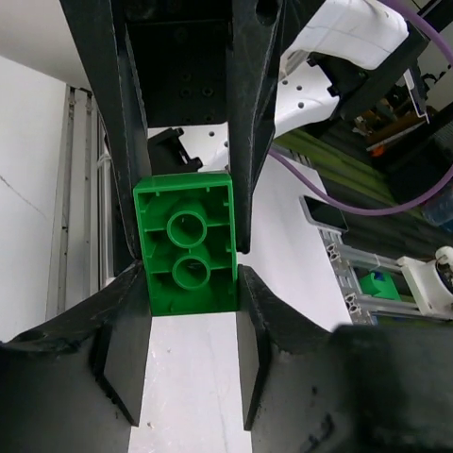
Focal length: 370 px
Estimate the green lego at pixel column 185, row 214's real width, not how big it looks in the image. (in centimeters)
3.1 centimeters

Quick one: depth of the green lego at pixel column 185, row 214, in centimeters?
12.7 centimeters

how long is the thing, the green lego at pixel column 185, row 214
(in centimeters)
5.0 centimeters

